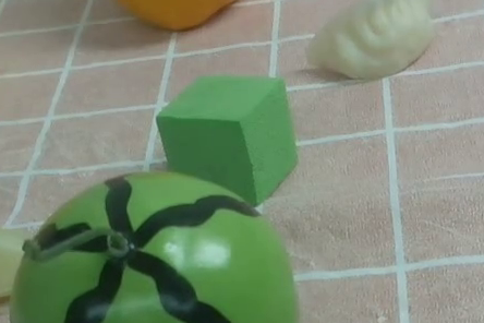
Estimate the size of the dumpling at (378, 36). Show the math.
Real span ≈ 5.2 cm
Opposite edges: (315, 67), (429, 12)
Span in the image = √((429 - 315)² + (67 - 12)²) = 127 px
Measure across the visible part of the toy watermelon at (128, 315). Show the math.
Real span ≈ 7.2 cm
Opposite edges: (10, 315), (298, 315)
Span in the image = 298 - 10 = 288 px
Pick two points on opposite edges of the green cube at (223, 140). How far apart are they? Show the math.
Real span ≈ 4.9 cm
Opposite edges: (161, 140), (294, 140)
Span in the image = 294 - 161 = 133 px
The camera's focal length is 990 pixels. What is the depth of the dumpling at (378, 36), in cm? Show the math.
Depth = focal length · real span / span in the image = 990 · 5.2 / 127 = 40.5 cm
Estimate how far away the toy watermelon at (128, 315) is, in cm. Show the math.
Depth = focal length · real span / span in the image = 990 · 7.2 / 288 = 24.8 cm
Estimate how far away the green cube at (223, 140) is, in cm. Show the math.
Depth = focal length · real span / span in the image = 990 · 4.9 / 133 = 36.5 cm
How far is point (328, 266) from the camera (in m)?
0.332
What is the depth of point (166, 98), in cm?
42.4
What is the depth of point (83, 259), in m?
0.236
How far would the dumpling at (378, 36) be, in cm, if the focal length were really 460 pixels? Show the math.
Depth = focal length · real span / span in the image = 460 · 5.2 / 127 = 18.8 cm
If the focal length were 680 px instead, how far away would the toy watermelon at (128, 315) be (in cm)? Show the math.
Depth = focal length · real span / span in the image = 680 · 7.2 / 288 = 17.0 cm
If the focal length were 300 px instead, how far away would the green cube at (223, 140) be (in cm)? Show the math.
Depth = focal length · real span / span in the image = 300 · 4.9 / 133 = 11.1 cm
